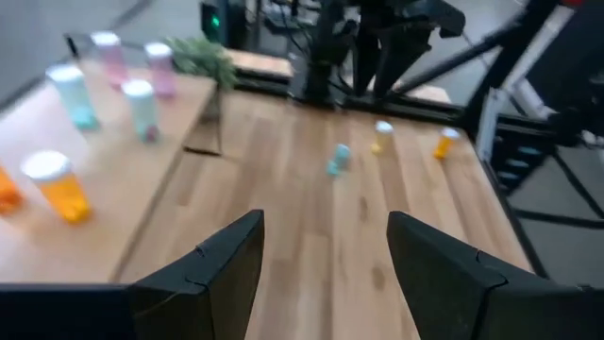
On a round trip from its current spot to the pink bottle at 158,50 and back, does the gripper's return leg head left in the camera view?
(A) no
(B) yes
(A)
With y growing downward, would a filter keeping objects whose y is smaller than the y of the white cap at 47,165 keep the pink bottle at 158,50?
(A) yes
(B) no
(A)
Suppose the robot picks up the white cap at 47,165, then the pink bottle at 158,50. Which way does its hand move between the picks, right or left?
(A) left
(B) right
(B)
